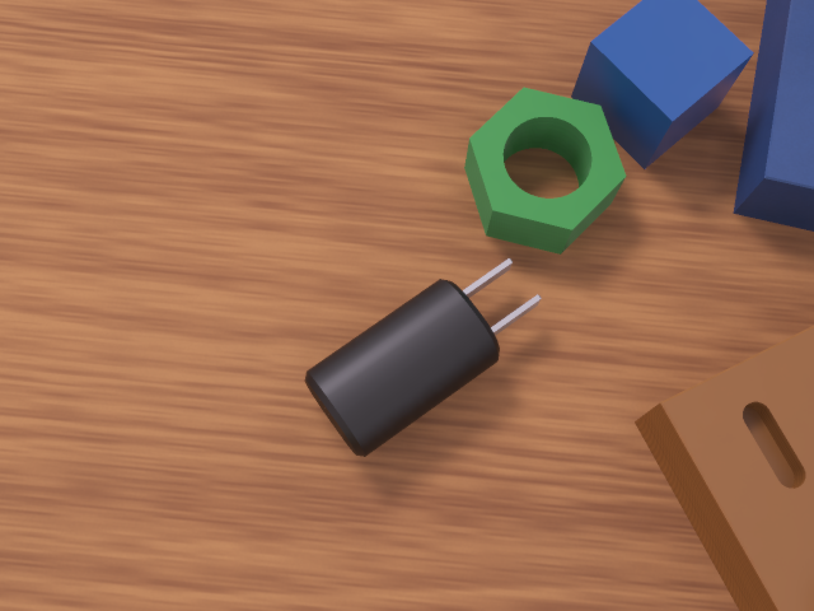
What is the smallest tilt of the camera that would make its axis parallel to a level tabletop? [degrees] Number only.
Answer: 74
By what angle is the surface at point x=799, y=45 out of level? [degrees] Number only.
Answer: 0
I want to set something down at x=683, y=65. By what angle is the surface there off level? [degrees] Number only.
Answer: 0
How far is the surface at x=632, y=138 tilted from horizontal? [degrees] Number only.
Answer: 90
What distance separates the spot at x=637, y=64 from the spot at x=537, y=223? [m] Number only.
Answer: 0.05
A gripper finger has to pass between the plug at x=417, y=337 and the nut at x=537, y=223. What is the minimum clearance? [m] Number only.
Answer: 0.01
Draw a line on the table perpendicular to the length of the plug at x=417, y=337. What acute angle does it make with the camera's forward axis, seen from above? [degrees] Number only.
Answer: 36
